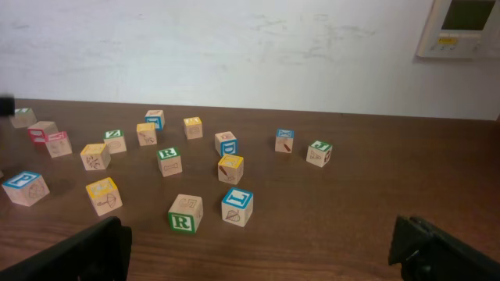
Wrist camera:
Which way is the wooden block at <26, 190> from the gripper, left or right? Left.
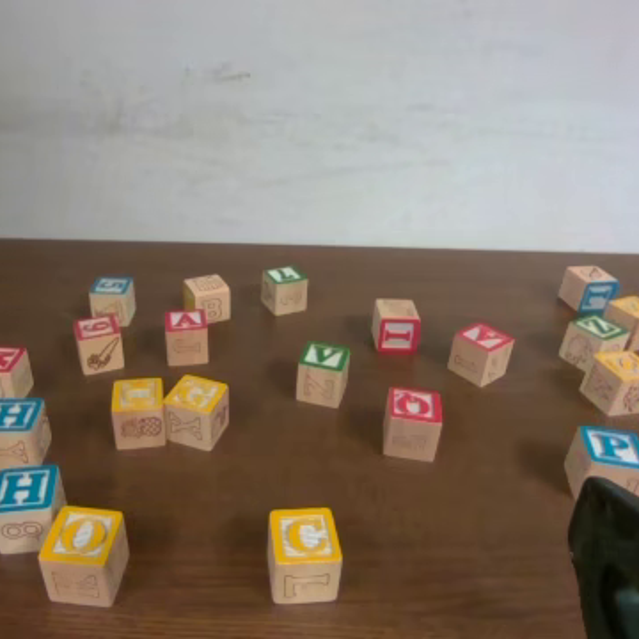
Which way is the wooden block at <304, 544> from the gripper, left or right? Right.
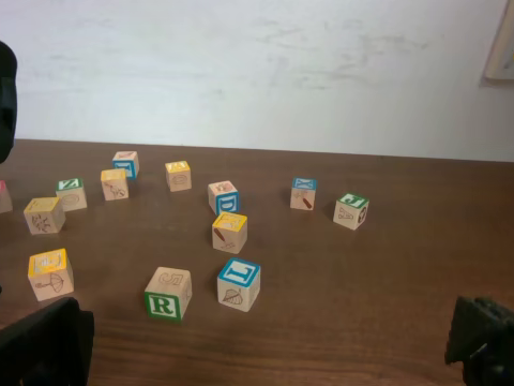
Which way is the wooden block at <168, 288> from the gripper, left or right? Left.
